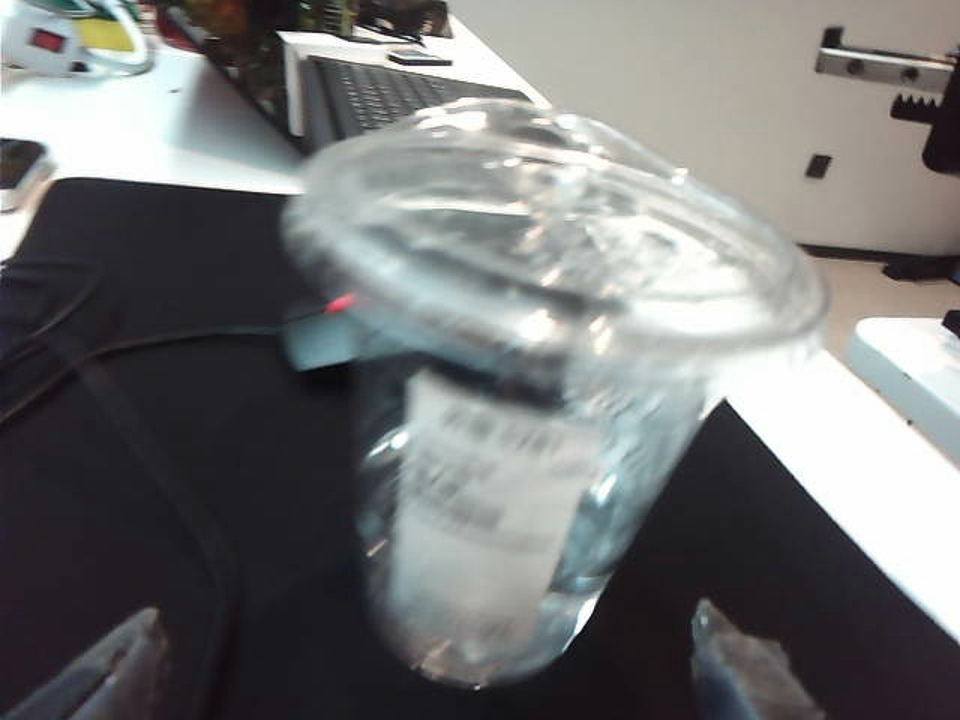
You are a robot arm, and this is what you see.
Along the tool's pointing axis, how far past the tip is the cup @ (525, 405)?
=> The gripper's remaining advance to be level with the cup @ (525, 405) is 2.4cm.
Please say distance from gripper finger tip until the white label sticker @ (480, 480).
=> The white label sticker @ (480, 480) lies roughly 3.0cm from the fingertips.
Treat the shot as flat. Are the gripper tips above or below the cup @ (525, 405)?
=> In the shot, the gripper tips are below the cup @ (525, 405).
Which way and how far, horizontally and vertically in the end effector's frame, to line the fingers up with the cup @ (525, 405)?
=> Aligning the claw with the cup @ (525, 405) in the gripper's frame takes 1.4cm to the right and 2.2cm up.
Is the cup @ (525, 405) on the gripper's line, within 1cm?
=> No.
